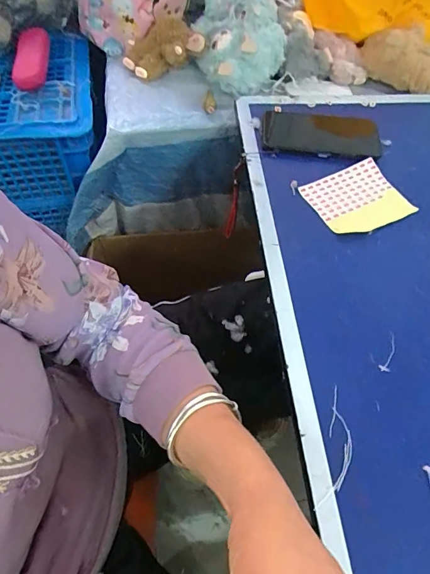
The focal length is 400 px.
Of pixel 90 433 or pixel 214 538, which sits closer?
pixel 90 433

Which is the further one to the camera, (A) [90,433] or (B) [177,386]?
(A) [90,433]

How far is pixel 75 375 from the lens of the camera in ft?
1.436

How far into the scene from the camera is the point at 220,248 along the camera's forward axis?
78.7 cm

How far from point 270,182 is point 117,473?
393mm

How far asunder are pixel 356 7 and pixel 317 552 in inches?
28.31

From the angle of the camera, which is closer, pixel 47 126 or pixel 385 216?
pixel 385 216

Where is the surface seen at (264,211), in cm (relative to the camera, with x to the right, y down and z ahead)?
(6.1, -9.2, 48.9)

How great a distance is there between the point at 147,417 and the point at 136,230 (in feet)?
1.592

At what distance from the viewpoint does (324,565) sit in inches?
9.05

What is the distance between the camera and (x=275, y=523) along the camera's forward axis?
246mm

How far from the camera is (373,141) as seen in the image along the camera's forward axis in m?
0.576

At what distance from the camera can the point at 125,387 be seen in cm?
34.6

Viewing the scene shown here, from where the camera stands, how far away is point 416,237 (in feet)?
1.567

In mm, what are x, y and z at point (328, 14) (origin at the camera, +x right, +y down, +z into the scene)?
(194, -464, 686)

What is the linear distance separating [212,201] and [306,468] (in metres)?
0.490

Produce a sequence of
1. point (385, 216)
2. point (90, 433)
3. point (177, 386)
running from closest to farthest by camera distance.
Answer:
point (177, 386), point (90, 433), point (385, 216)

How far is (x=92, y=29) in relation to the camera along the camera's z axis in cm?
66.4

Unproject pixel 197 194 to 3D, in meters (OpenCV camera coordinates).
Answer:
(-0.031, -0.164, 0.710)

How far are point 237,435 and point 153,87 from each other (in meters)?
0.573

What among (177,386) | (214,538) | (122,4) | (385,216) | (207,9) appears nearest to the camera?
(177,386)

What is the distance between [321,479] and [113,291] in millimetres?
249

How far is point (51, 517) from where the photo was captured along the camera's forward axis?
0.349 metres
